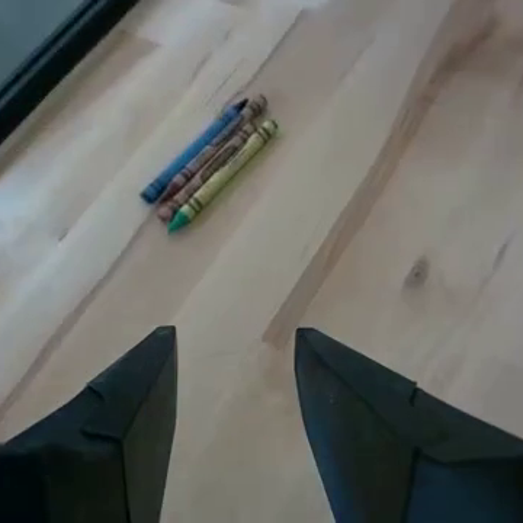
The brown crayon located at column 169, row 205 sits 26.8 centimetres from the camera.
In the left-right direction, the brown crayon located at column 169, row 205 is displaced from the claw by 2.5 centimetres left.
